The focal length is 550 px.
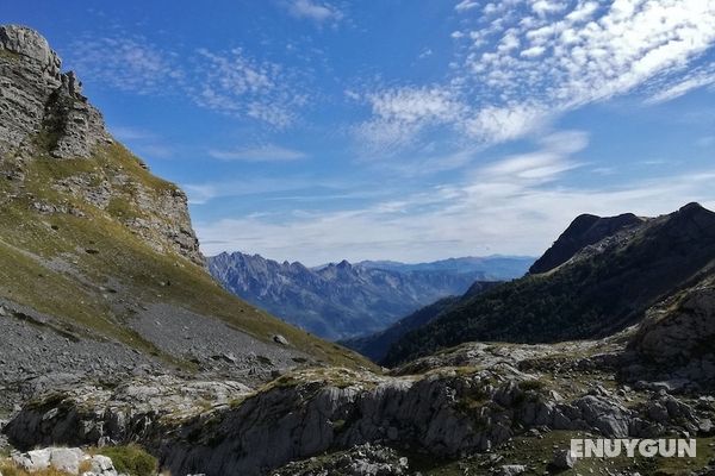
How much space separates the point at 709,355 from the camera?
33688 mm

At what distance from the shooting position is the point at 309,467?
3188cm

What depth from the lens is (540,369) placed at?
128ft

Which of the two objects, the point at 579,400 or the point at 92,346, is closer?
the point at 579,400

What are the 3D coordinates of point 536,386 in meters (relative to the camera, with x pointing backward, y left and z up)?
(-31.88, -10.39, -8.59)

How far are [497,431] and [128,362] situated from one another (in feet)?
193

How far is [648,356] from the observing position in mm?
36188

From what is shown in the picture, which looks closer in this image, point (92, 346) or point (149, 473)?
point (149, 473)

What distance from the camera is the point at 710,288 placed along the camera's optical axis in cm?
3712

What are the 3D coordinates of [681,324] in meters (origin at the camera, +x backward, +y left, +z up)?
(-36.12, -21.24, -5.67)

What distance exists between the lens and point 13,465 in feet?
56.2

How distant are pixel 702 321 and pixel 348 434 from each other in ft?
78.1

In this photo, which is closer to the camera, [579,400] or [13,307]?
[579,400]

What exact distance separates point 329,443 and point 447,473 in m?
8.51

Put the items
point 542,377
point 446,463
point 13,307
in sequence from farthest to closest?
point 13,307 → point 542,377 → point 446,463

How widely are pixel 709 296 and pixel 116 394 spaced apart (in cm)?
4863

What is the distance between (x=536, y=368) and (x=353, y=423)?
14137 mm

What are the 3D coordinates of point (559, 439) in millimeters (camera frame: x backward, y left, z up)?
(-28125, -10322, -10322)

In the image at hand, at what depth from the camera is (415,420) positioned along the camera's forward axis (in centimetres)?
3316

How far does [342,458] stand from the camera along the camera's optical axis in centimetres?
3106

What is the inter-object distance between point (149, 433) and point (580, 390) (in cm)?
3128

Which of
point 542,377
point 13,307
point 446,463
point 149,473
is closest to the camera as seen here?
point 149,473

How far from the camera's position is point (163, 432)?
41.2 meters
